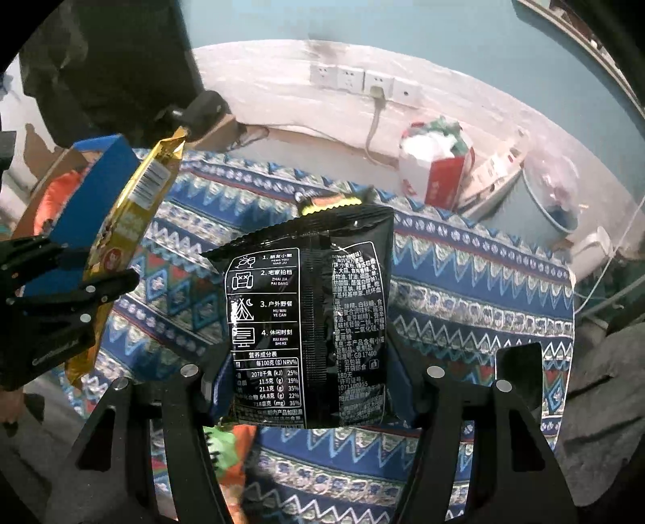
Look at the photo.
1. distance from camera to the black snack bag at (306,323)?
93mm.
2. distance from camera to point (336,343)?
93mm.
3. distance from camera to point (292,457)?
175mm.
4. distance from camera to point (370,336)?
95mm.
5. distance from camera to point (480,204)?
594mm.
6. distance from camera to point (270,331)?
92mm.
